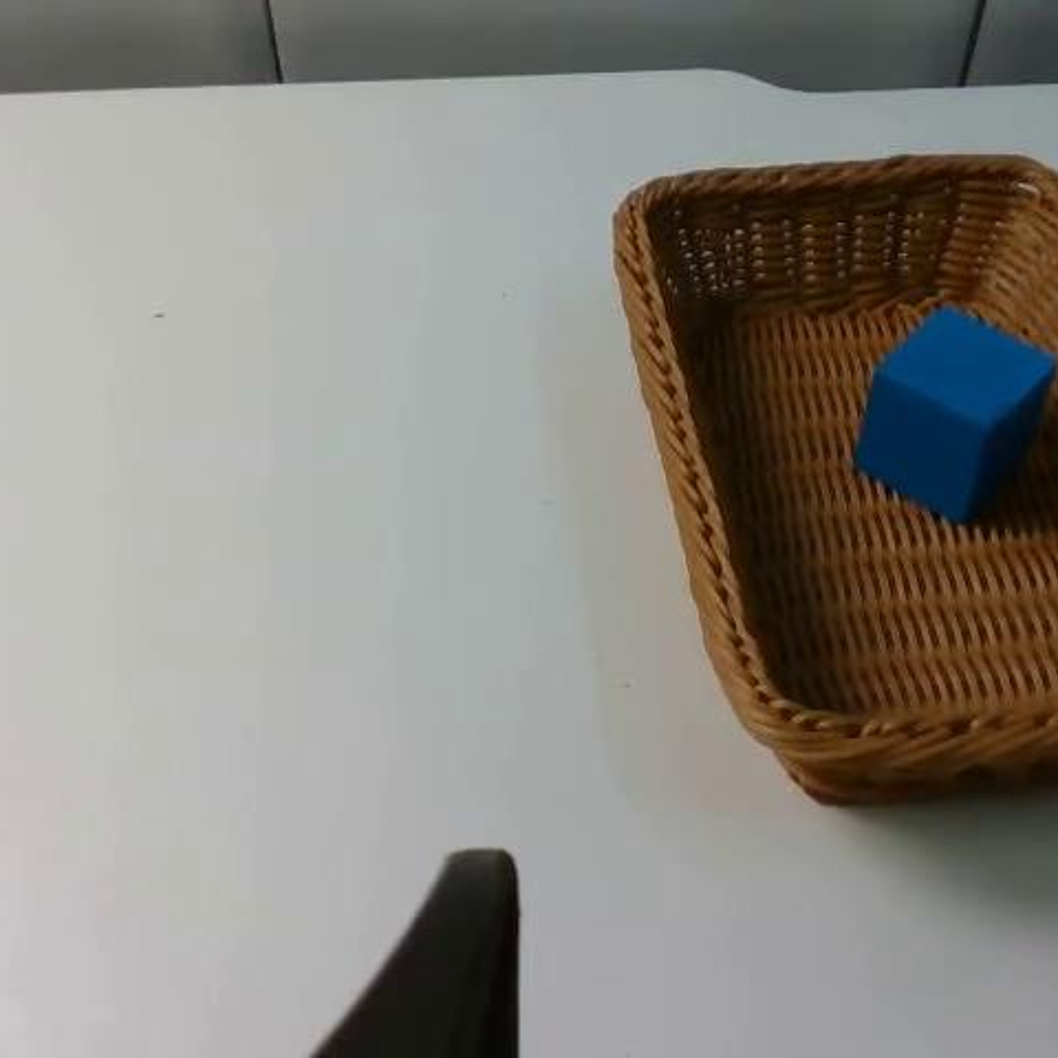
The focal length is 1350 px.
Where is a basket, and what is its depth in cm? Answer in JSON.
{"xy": [911, 655], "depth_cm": 47.8}
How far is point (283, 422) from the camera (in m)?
0.577
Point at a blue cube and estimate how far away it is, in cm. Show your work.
Position in the image: (955, 406)
Edges: (911, 497), (991, 327)
Size in the image = sqrt((991 - 911)^2 + (497 - 327)^2) = 188 px
Physical size ≈ 6.9 cm
Depth = focal length * physical size / size in the image = 1350 * 6.9 / 188 = 49.5 cm
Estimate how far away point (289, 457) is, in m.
0.563
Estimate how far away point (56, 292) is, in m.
0.637
